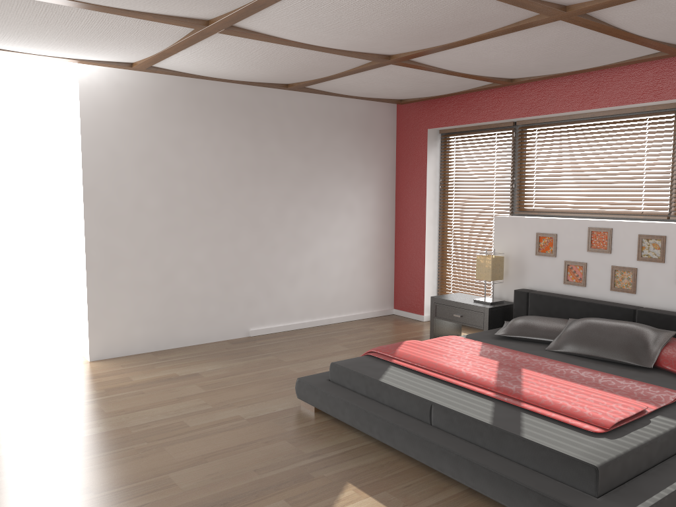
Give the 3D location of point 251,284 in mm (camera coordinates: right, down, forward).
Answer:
(-850, 301, 5735)

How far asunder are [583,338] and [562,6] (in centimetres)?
214

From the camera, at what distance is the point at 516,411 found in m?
2.96

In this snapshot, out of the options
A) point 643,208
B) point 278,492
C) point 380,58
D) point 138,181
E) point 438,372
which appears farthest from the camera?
point 138,181

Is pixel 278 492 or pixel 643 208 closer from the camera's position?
pixel 278 492

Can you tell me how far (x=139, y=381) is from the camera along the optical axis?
14.3 ft

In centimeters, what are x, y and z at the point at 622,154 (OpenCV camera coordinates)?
(236, -82, 486)

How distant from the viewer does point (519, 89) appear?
5.34 metres

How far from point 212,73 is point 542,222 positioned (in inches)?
120

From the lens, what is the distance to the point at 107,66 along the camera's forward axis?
4.46m

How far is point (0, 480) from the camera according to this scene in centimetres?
285

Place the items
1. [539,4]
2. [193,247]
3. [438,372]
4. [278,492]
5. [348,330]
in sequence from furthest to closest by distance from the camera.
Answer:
[348,330] → [193,247] → [438,372] → [539,4] → [278,492]

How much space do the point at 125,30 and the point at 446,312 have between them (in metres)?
3.59

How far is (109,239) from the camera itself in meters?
4.90

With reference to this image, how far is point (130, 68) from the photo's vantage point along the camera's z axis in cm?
455

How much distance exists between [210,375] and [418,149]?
3.38 m

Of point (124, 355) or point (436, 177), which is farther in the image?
point (436, 177)

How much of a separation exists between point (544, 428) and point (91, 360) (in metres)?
3.72

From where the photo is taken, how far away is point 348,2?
2900 mm

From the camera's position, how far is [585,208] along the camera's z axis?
5.07 m

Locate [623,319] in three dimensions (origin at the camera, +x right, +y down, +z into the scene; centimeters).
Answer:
(214, 49, 439)

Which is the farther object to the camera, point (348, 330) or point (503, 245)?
point (348, 330)

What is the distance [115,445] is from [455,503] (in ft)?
6.13
